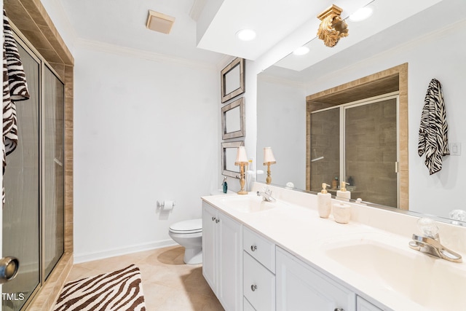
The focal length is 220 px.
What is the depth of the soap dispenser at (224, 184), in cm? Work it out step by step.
Opposite edges: (224, 177), (225, 193)
True size ≈ 19.6 cm
Size in the image = √((225 − 224)² + (193 − 177)²) = 16 px
Distance from the camera = focal length × true size / size in the image = 220 × 19.6 / 16 = 269.5 cm
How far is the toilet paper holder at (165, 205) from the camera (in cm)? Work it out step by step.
Opposite edges: (156, 205), (174, 205)
True size ≈ 22.3 cm
Size in the image = 174 − 156 = 18 px
Distance from the camera = focal length × true size / size in the image = 220 × 22.3 / 18 = 272.6 cm
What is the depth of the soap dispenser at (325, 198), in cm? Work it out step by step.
Opposite edges: (324, 182), (324, 218)
True size ≈ 21.8 cm
Size in the image = 218 − 182 = 36 px
Distance from the camera = focal length × true size / size in the image = 220 × 21.8 / 36 = 133.2 cm
